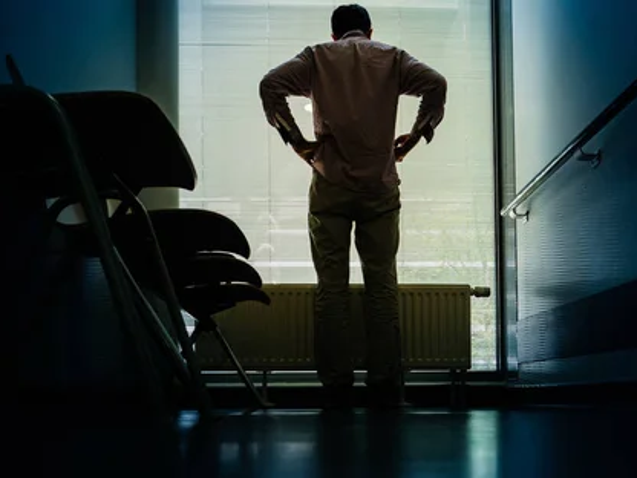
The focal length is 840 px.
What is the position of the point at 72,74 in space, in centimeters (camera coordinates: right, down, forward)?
(-83, -56, 288)

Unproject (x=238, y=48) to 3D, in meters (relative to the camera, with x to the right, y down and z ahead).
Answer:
(-0.42, -1.00, 4.42)

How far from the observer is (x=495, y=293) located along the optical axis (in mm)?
4277

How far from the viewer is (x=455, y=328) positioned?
396 centimetres

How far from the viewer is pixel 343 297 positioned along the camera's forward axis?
10.1ft

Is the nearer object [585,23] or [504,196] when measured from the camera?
[585,23]

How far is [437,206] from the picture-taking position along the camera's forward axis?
4.35 m

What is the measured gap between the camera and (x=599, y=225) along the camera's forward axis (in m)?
2.70

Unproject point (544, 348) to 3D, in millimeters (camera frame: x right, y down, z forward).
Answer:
(922, 447, 3406)

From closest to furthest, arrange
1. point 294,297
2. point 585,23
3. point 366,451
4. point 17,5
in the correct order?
point 366,451
point 17,5
point 585,23
point 294,297

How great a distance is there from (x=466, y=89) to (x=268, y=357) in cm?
174

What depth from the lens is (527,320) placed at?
3.75m

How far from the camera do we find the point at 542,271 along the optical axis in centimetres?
347

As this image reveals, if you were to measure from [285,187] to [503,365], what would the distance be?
1.42 m

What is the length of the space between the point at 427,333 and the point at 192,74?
1800 mm

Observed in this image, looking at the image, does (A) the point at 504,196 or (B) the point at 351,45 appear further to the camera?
(A) the point at 504,196

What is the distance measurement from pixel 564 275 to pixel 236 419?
5.33 feet

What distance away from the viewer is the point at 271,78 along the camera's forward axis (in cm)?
313

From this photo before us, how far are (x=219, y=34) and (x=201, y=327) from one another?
1.83 m

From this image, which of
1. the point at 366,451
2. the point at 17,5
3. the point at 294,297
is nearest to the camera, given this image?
the point at 366,451

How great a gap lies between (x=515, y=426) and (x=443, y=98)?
180 cm

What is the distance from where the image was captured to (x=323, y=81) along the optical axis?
315cm

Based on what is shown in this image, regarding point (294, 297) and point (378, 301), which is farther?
point (294, 297)
